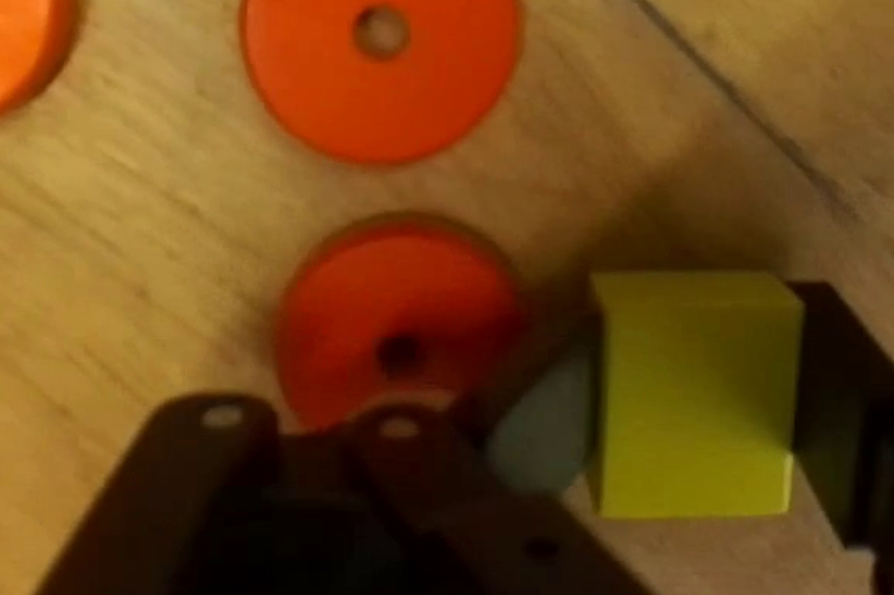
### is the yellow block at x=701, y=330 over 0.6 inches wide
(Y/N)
Y.

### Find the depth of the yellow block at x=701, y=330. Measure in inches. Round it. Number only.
6

